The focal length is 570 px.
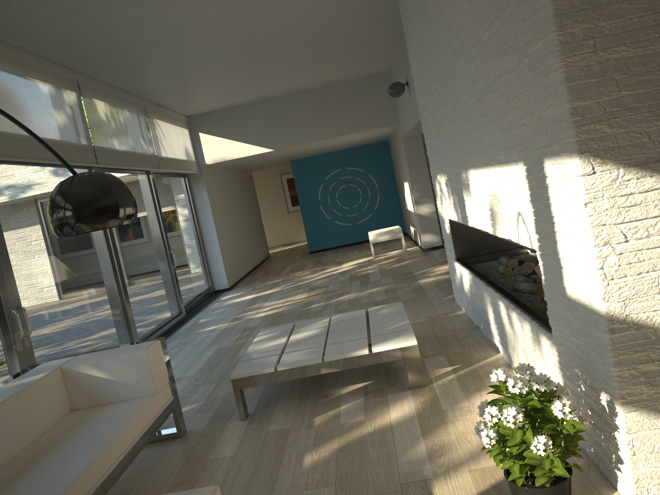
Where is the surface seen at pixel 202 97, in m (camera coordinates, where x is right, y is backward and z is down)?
(-1.85, -8.32, -2.08)

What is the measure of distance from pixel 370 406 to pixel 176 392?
125 cm

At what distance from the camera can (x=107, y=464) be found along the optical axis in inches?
106

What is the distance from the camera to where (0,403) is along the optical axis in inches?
111

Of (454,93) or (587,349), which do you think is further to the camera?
(454,93)

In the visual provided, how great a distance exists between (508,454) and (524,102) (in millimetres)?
1399

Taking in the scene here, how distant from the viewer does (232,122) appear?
380 inches

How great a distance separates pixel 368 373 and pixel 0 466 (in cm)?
231

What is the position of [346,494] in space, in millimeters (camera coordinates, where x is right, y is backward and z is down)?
(74, -2559, 1137)

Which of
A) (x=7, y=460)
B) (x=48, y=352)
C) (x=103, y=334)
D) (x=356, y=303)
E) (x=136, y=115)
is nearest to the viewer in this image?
(x=7, y=460)

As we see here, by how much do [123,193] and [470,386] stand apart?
246 cm

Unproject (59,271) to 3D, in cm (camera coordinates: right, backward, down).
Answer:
(-233, -492, 27)

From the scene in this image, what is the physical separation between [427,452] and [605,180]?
5.16 feet

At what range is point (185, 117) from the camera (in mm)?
9470

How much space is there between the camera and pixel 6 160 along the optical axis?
4.37 meters

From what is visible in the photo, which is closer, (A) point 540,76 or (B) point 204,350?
(A) point 540,76

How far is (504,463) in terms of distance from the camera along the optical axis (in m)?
1.99

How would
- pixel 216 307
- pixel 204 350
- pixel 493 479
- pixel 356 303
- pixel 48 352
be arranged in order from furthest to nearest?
pixel 216 307 > pixel 356 303 > pixel 204 350 > pixel 48 352 > pixel 493 479

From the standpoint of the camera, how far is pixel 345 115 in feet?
31.3

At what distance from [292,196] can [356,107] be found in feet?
25.3

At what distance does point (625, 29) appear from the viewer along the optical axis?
1894 mm

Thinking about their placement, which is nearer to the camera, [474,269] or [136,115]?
[474,269]

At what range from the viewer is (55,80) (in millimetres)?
5392
